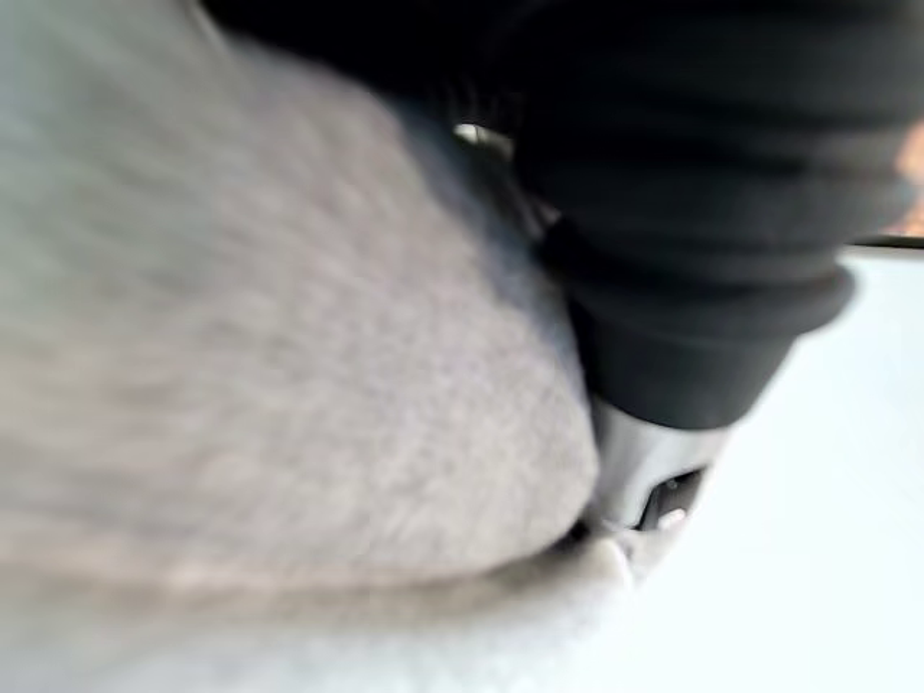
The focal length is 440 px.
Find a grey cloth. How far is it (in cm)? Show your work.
Location: (290, 368)
Edges: (298, 64), (298, 588)
Size in pixels = 588 - 64 = 524 px
Actual size: about 7.0 cm
Distance = focal length * actual size / size in pixels = 440 * 7.0 / 524 = 5.9 cm
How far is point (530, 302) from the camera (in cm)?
7.6
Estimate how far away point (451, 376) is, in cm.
7.1
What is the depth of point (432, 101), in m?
0.07
